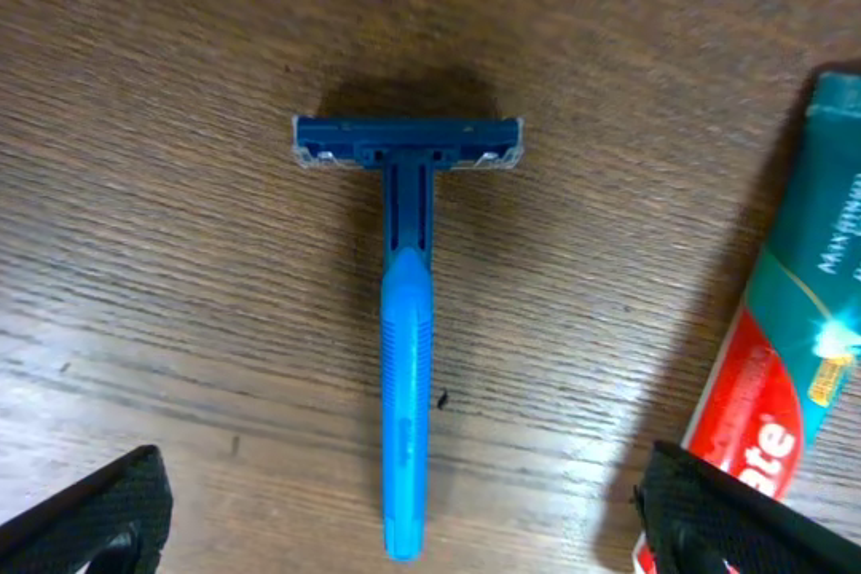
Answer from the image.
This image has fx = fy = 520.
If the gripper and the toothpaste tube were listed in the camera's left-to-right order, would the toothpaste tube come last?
yes
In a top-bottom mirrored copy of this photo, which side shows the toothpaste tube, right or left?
right
